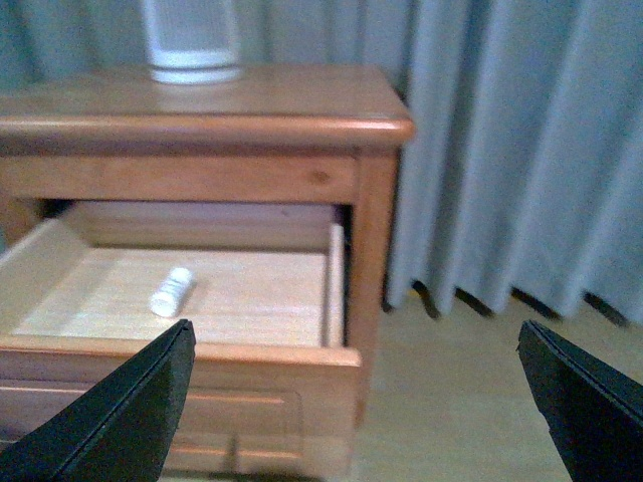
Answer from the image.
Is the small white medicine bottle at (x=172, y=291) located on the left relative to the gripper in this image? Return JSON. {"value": true}
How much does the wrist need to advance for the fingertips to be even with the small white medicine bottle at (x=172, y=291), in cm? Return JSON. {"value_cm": 28.3}
